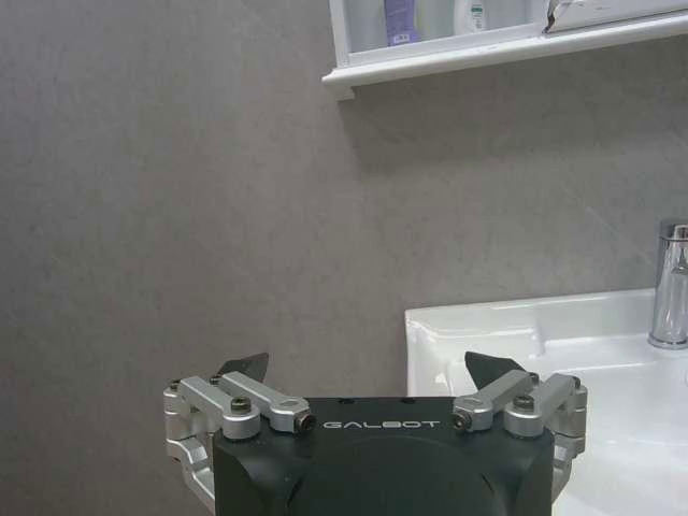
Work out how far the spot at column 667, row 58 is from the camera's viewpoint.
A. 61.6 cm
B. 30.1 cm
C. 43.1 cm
A.
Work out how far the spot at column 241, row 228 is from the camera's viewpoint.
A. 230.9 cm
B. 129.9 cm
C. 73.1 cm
C.
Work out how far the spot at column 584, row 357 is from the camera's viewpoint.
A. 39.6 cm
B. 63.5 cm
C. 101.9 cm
B.
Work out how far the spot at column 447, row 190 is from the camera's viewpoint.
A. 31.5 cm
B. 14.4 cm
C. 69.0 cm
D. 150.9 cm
C.
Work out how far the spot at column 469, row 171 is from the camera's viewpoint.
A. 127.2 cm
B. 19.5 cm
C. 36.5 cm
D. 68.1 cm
D.
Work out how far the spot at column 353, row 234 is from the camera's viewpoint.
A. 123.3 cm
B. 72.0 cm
B.
